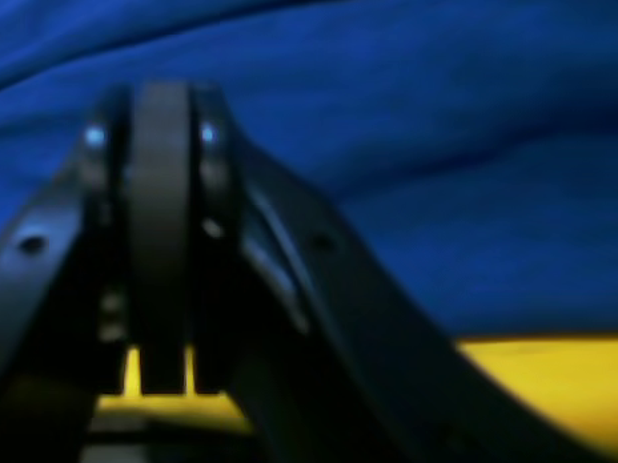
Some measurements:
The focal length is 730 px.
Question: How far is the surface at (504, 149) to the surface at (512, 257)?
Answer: 0.03 m

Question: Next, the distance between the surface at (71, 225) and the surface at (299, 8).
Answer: 0.16 m

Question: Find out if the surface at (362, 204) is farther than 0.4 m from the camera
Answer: Nope

